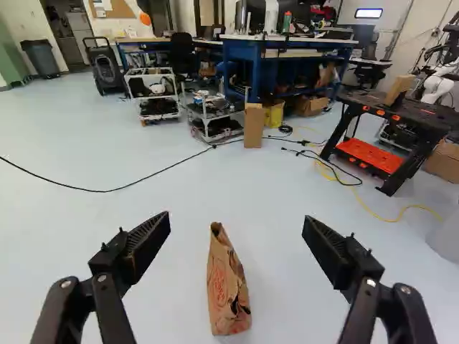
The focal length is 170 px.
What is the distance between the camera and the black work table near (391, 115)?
1.17 metres.
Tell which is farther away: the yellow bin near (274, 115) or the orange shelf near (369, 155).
The yellow bin.
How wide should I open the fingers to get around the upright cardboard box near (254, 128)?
0.21 metres.
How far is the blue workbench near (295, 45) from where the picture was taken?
1.79 metres.
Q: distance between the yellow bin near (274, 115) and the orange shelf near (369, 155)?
1.17 metres.
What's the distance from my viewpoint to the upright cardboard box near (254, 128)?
1.82 metres.
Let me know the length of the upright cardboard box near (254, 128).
0.46 metres.
